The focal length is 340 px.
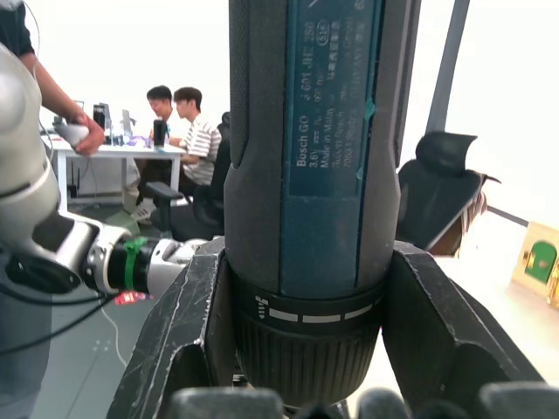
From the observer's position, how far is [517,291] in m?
0.654

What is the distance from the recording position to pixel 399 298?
7.6 centimetres

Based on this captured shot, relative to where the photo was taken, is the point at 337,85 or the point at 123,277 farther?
the point at 123,277

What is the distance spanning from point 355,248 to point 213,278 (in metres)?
0.029

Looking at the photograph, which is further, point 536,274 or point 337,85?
point 536,274

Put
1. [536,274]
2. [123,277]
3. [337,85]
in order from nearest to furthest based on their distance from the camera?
[337,85] → [123,277] → [536,274]

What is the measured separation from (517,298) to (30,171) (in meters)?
0.752

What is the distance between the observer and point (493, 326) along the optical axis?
0.197 feet

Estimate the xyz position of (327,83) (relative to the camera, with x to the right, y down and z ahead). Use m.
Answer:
(0.008, -0.021, 0.059)

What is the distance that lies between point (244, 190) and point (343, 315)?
3.4cm

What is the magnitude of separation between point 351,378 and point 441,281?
0.035 meters

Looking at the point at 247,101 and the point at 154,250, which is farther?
the point at 154,250

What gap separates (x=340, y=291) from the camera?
7.0cm

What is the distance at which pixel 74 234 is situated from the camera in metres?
0.340

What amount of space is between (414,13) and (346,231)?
0.042 meters

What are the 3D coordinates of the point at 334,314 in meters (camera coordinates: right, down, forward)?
(0.011, 0.023, 0.072)

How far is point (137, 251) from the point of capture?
1.178 feet

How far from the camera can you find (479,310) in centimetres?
6.3

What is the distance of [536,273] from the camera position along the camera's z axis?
64.7 cm

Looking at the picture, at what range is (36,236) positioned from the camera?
0.318 metres

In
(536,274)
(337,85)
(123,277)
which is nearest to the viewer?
(337,85)

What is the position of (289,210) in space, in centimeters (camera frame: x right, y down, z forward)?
(0.1, 0.1, 6.5)

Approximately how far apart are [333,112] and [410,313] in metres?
0.043
